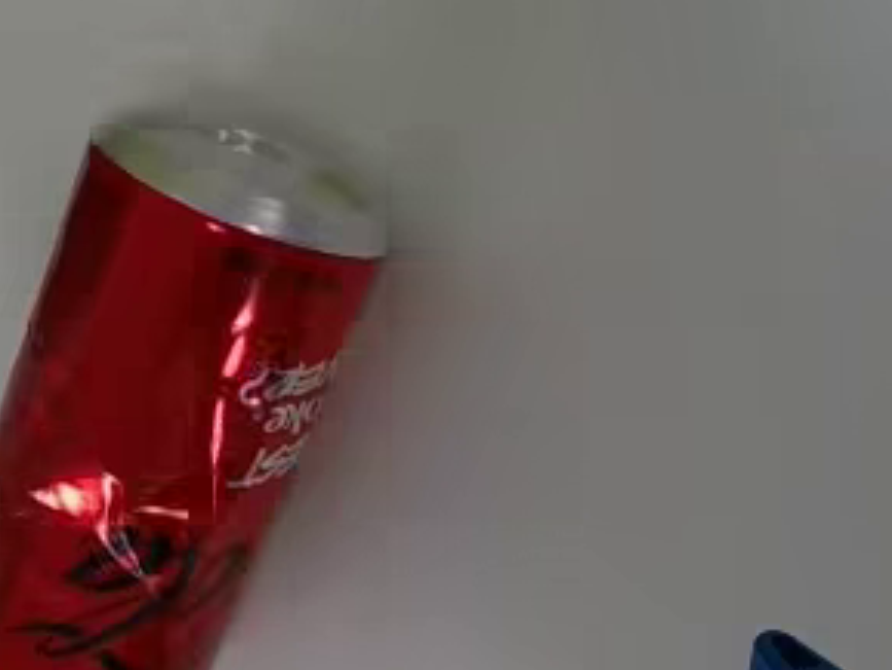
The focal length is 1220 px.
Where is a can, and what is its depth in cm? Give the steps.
Location: (168, 446)
Edges: (11, 381), (287, 488)
Size in the image = sqrt((287 - 11)^2 + (488 - 381)^2) = 296 px
Actual size: about 4.9 cm
Distance from the camera = focal length * actual size / size in the image = 1220 * 4.9 / 296 = 20.2 cm
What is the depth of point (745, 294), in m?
0.194
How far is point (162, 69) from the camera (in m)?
0.237
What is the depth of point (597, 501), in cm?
20.9
